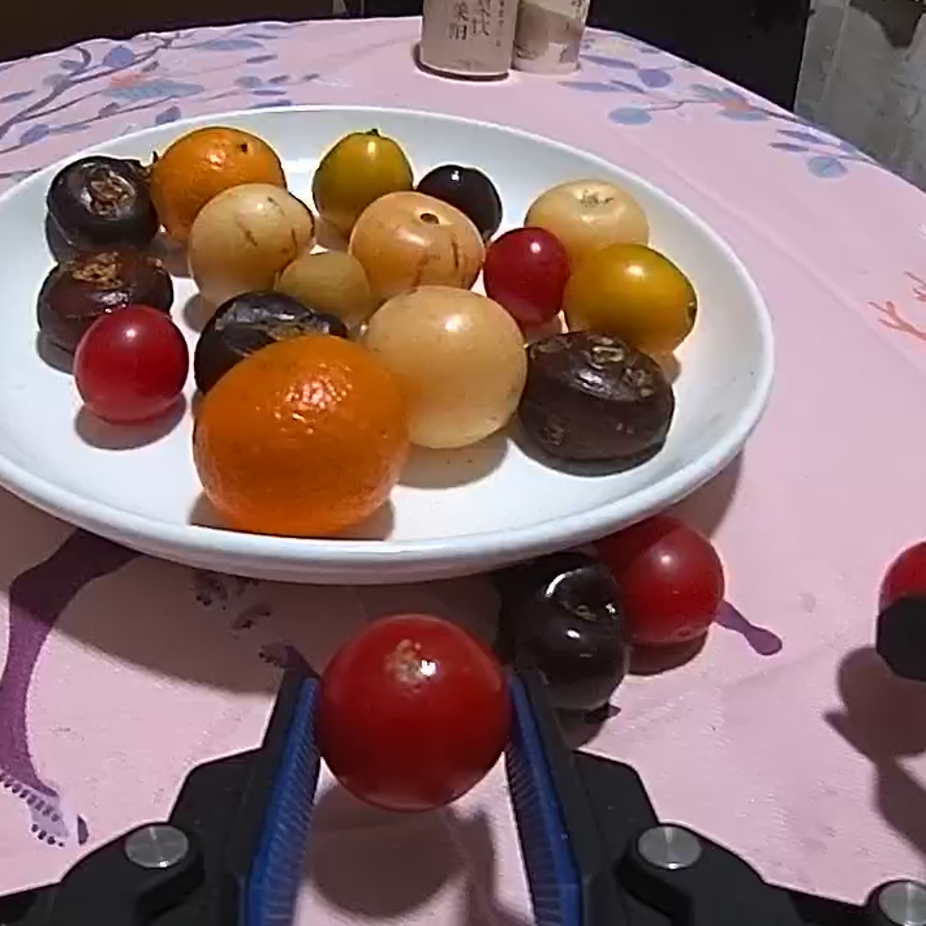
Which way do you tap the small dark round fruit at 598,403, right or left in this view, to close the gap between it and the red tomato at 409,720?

left

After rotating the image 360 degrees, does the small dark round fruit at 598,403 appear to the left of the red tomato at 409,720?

no

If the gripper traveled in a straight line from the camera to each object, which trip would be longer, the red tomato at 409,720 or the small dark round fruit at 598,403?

the small dark round fruit

